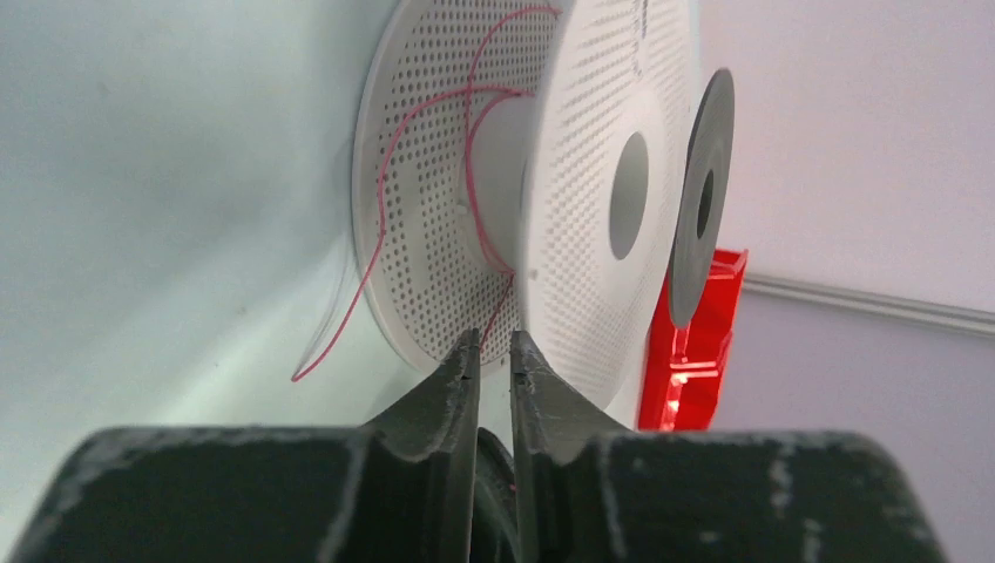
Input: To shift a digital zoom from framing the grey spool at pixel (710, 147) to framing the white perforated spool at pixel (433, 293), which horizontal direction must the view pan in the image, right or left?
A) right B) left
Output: B) left
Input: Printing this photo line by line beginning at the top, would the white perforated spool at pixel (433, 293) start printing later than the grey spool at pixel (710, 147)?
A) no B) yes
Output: B) yes
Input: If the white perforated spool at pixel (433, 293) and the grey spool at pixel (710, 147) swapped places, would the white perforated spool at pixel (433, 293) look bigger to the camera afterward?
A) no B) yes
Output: A) no
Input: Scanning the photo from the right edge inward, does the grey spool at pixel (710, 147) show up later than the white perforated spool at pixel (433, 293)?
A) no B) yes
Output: A) no
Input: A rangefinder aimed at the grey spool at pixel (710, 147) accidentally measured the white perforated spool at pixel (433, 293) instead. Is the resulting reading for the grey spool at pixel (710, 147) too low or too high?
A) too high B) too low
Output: B) too low
